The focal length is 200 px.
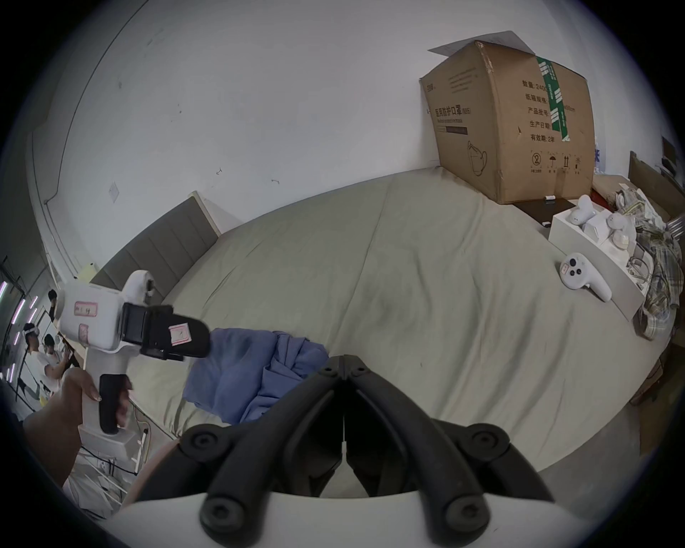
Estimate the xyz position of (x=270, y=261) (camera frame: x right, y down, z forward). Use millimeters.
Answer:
(-225, -41, 607)

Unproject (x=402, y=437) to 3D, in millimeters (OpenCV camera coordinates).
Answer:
(19, 50, 48)

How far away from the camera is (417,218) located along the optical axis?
0.526m

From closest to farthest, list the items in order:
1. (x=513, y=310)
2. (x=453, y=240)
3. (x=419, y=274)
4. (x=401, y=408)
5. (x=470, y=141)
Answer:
(x=401, y=408) → (x=513, y=310) → (x=419, y=274) → (x=453, y=240) → (x=470, y=141)

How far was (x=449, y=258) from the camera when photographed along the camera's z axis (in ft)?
1.202

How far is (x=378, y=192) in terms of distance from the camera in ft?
2.614

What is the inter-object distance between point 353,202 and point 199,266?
839 millimetres

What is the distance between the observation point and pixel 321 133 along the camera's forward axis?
886 mm

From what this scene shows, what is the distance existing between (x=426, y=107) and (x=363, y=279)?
99.9cm

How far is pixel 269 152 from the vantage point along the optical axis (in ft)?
3.130

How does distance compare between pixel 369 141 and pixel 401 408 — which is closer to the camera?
pixel 401 408

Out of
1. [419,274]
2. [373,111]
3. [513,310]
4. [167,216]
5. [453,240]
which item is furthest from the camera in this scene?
[167,216]

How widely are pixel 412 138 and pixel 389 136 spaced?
124mm

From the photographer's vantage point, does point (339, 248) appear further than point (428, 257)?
Yes

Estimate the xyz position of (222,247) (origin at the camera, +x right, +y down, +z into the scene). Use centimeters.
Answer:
(-64.6, -14.4, 96.5)

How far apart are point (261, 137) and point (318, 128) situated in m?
0.327

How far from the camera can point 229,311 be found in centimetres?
47.1

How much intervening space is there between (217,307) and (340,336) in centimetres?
40.3

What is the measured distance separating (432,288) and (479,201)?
0.400 metres

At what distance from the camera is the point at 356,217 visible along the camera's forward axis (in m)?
0.650

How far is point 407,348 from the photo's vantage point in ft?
0.857

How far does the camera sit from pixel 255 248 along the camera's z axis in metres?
0.748

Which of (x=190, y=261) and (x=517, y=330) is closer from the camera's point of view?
(x=517, y=330)
